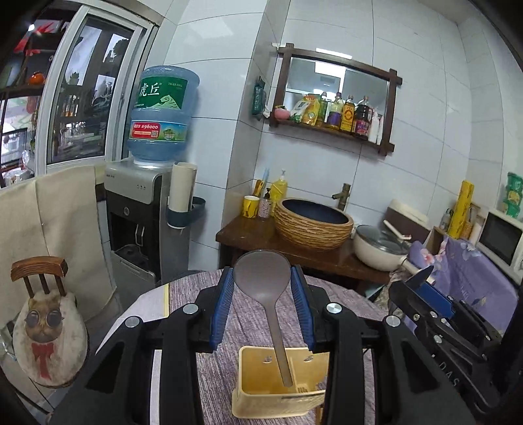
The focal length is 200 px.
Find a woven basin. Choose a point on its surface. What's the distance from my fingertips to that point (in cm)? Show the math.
Where the fingertips would meet: pixel (261, 271), depth ≈ 13.1 cm
Woven basin: pixel (307, 223), depth ≈ 76.2 cm
Ahead = object depth - fingertip depth = 76.2 - 13.1 = 63.1 cm
Right of the fingertips ≈ 17.6 cm
Down from the fingertips ≈ -2.0 cm
Total distance = sqrt(ahead^2 + right^2 + down^2) = sqrt(63.1^2 + 17.6^2 + (-2.0)^2) = 65.5 cm
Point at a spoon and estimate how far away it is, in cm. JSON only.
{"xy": [262, 273], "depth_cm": 12.0}
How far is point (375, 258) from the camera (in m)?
0.712
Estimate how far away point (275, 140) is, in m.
1.103
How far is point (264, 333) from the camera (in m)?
0.395
